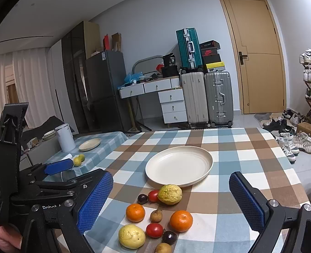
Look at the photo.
Can you tell if the point at [199, 116] is closer to the camera than the dark plums at pixel [170, 237]?
No.
Could you check if the point at [75, 69] is closer to the camera than 4 ft?
No.
What is the depth value of the point at [152, 66]?
8 ft.
How much further from the camera does the point at [251, 94] appear to be than the point at [218, 139]?
5 ft.
I'm trying to tell which is farther from the camera, the point at [183, 236] or the point at [243, 121].
The point at [243, 121].
How long would a straight line from the point at [183, 236] to the point at [243, 121] be?
7 ft.
